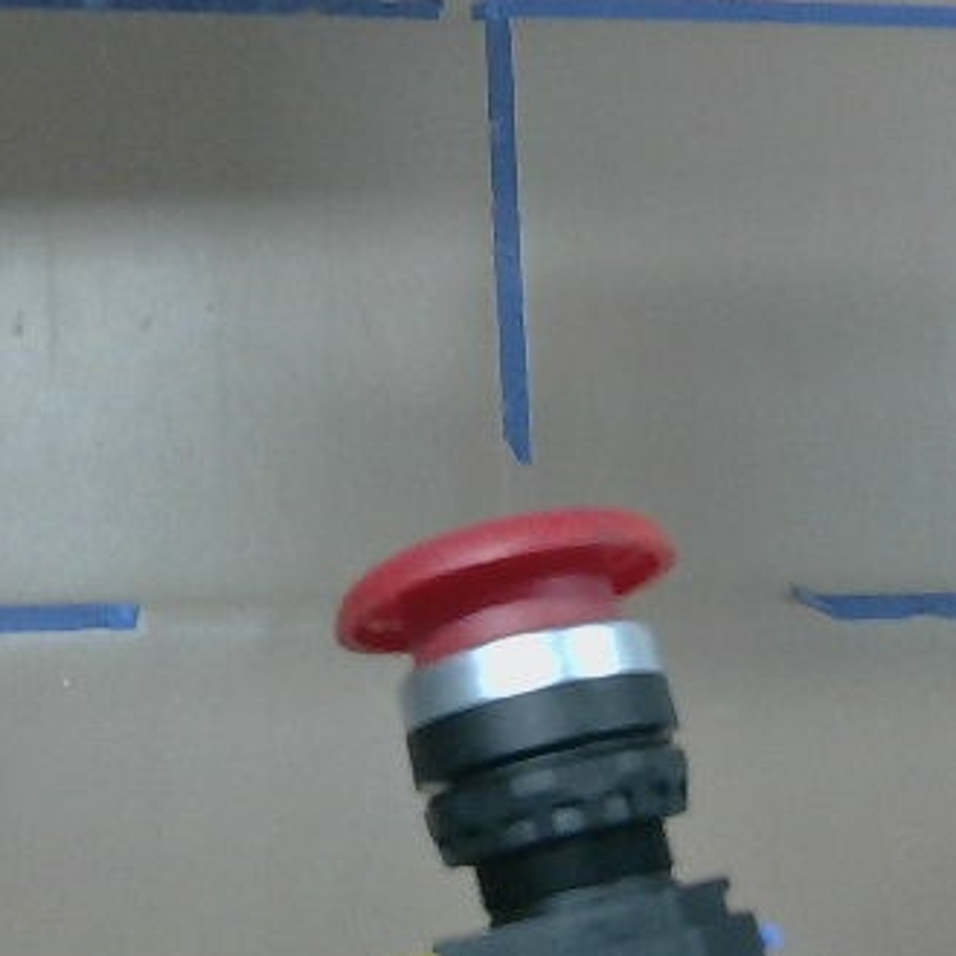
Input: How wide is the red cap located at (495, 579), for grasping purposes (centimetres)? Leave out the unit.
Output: 1.3
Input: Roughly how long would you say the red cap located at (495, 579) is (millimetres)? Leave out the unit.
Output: 42
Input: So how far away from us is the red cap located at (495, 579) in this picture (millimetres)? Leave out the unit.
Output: 156
